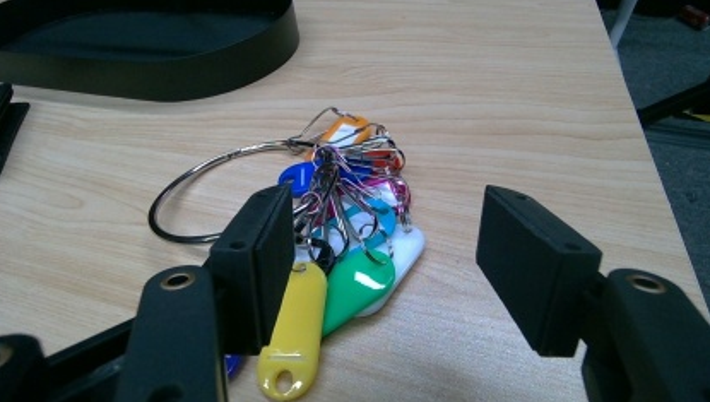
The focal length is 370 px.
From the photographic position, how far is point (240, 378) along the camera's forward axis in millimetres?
127

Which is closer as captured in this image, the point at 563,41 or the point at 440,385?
the point at 440,385

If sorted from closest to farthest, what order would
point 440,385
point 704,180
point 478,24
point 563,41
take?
point 440,385 → point 563,41 → point 478,24 → point 704,180

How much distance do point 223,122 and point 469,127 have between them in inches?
5.89

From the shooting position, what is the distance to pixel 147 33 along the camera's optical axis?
34.1 cm

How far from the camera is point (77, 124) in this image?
0.810 ft

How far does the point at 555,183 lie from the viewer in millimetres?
176

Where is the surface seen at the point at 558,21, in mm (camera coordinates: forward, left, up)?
(292, -162, 143)

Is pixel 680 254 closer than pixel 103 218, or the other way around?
pixel 680 254

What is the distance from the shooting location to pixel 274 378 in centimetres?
12.2

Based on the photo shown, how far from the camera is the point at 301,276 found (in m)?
0.138

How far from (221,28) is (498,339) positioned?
0.335 metres

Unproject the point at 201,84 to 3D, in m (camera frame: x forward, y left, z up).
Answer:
(0.249, 0.103, 0.078)

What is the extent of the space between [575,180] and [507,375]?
10.3 cm

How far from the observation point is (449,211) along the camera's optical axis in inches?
6.70

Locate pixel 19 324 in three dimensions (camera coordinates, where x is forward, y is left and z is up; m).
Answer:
(0.149, 0.134, -0.049)

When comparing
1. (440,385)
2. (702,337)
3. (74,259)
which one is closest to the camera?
(702,337)

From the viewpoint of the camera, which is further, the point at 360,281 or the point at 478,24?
the point at 478,24

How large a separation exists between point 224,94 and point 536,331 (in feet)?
0.794

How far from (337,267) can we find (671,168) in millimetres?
1275

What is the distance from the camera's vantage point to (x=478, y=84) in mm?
239

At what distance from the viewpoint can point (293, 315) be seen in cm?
12.9

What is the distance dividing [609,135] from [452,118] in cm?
8.3
